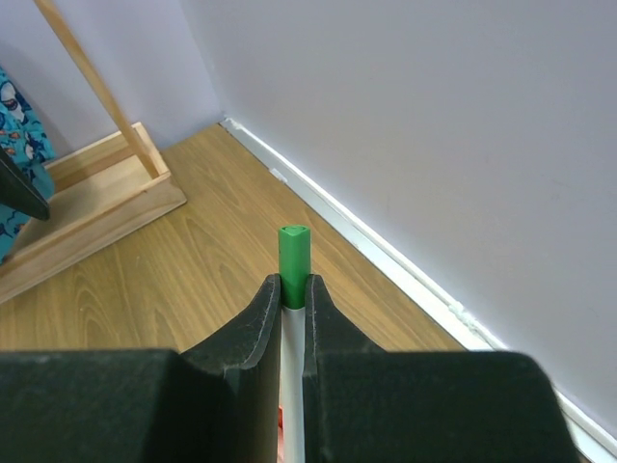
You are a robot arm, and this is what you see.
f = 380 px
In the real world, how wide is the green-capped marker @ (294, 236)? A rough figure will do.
11 mm
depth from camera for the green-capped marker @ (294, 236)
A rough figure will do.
131 mm
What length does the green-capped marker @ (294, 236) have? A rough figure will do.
30 mm
